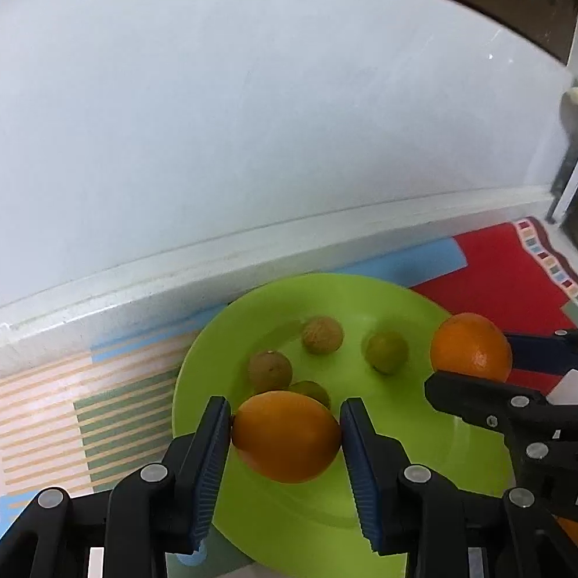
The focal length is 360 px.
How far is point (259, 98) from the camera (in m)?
0.174
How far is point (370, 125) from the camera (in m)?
0.220
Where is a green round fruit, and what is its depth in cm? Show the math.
Pixel: (387, 348)
Opposite edges: (372, 366), (402, 336)
Span in the image = √((402 - 372)² + (366 - 336)²) = 42 px
Physical span ≈ 2.8 cm
Depth = focal length × physical span / span in the image = 360 × 2.8 / 42 = 24.0 cm
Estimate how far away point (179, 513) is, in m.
0.068
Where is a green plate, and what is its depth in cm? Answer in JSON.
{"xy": [300, 528], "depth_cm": 15.8}
